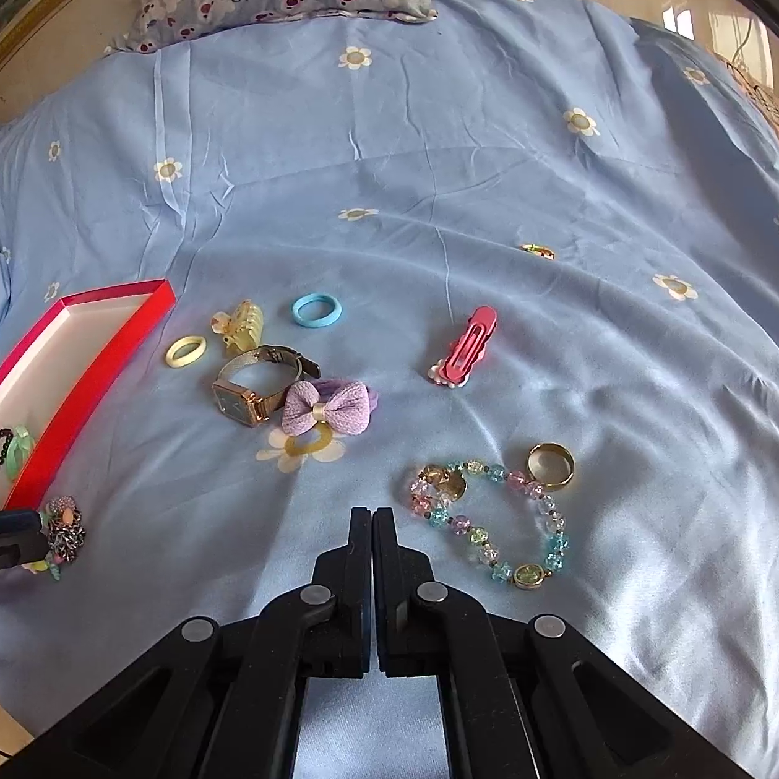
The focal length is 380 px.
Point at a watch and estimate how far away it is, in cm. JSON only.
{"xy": [239, 404], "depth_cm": 20.6}
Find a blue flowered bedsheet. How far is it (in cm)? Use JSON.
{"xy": [383, 166], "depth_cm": 40.5}
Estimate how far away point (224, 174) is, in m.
0.442
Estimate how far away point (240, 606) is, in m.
0.128
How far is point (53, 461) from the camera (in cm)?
20.9
